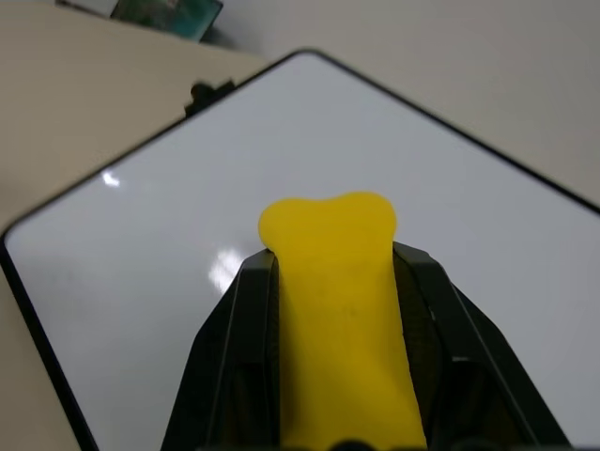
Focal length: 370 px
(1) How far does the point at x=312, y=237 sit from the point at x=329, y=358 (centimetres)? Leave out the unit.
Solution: 3.1
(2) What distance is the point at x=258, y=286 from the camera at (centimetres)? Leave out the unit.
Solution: 7.7
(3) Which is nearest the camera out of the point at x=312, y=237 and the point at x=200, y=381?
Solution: point at x=200, y=381
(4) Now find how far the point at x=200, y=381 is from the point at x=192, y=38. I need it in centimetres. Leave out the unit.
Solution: 97.6
